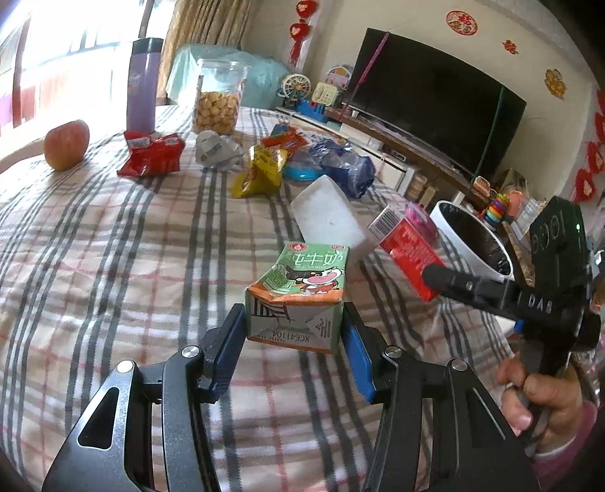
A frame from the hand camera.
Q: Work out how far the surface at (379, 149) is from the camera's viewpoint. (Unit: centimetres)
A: 139.3 cm
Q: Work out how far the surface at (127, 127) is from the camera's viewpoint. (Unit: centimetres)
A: 31.7 cm
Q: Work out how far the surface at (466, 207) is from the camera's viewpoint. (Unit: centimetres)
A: 115.3 cm
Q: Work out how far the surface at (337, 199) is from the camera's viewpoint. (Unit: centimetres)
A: 19.8 cm
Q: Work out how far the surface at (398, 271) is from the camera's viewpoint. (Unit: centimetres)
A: 23.3 cm
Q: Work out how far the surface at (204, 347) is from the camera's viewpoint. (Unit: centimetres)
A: 8.0 cm
